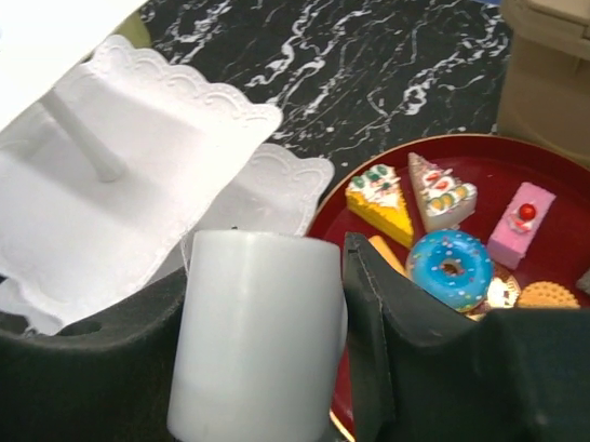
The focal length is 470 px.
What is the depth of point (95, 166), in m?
0.328
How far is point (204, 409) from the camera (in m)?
0.081
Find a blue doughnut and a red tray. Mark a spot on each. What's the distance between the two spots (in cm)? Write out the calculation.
Blue doughnut: at (448, 248), depth ~ 38.0 cm
Red tray: at (496, 161), depth ~ 44.8 cm
Gap across the image ~ 9.9 cm
Depth gap = 44.8 - 38.0 = 6.8 cm
Straight-line distance = sqrt(gap across the image**2 + depth gap**2) = sqrt(9.9**2 + 6.8**2) = 12.0 cm
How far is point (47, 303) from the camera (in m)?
0.283
